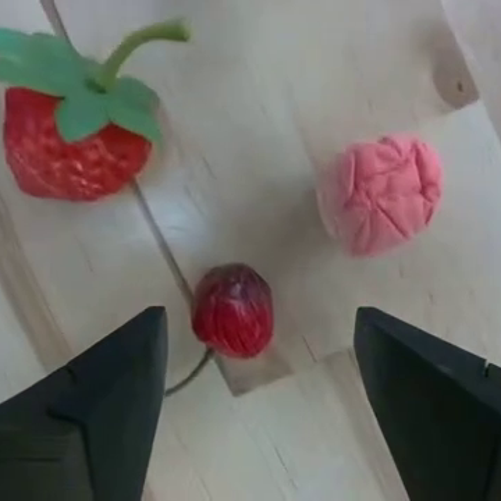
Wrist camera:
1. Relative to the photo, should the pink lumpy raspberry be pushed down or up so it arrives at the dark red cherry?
down
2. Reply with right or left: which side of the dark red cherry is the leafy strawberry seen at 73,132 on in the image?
left
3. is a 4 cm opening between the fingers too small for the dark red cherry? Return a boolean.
false
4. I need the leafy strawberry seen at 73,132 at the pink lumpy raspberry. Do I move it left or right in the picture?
right
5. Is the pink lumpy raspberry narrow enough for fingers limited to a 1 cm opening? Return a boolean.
false
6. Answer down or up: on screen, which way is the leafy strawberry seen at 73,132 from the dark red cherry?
up
